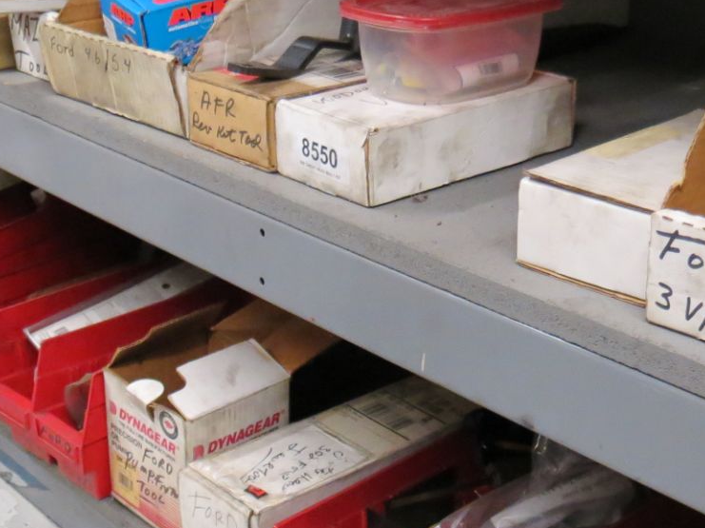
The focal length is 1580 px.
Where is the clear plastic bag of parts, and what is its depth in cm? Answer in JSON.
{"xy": [533, 515], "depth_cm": 131.3}
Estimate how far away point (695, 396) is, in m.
0.876
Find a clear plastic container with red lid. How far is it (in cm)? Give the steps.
Pixel: (449, 36)
Endpoints: (362, 46), (562, 3)
Size in the image = sqrt((562 - 362)^2 + (46 - 3)^2) = 205 px
Actual size ≈ 14.8 cm
Distance from the camera = focal length * actual size / size in the image = 1580 * 14.8 / 205 = 114.1 cm
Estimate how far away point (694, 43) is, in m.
1.408
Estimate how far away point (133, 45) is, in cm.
124.4
